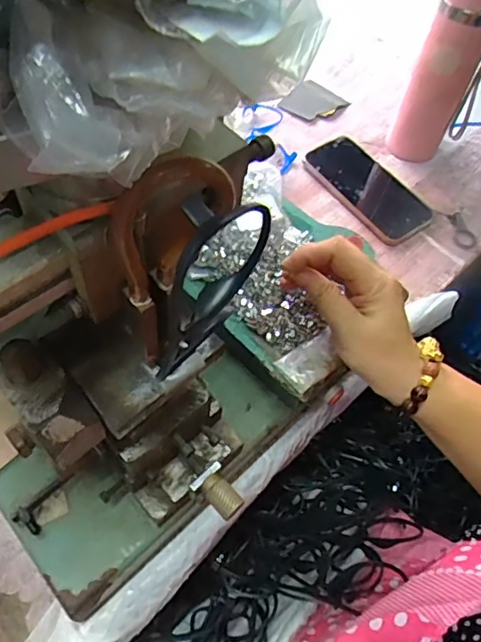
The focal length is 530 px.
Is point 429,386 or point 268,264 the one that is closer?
point 429,386

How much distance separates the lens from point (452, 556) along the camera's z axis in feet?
1.077

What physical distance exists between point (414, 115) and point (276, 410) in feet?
1.324

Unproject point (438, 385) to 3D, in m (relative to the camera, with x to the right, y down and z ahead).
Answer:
(0.144, 0.046, 0.394)

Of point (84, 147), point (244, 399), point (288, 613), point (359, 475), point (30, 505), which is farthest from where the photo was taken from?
point (359, 475)

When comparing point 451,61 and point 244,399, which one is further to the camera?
point 451,61

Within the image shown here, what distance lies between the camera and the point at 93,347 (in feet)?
0.963

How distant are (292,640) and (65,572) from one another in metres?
0.211

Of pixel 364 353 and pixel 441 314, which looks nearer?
pixel 364 353

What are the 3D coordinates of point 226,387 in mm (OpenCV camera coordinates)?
(-12, 55, 441)

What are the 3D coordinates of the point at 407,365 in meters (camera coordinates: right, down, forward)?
(0.122, 0.032, 0.394)

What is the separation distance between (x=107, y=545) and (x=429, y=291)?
39.5cm

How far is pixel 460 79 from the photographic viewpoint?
1.876 ft

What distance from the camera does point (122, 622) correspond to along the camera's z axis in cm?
39.3

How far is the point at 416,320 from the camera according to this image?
54.8 centimetres

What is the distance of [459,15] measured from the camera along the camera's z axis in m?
0.510

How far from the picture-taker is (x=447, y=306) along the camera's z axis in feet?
1.842

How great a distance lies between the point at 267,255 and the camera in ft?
1.535

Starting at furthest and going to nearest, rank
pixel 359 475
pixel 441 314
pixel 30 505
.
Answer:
pixel 359 475
pixel 441 314
pixel 30 505

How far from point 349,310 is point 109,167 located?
11.37 inches

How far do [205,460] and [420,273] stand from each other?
331 millimetres

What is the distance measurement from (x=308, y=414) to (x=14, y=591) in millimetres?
265

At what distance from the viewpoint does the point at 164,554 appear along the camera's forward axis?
0.414 metres
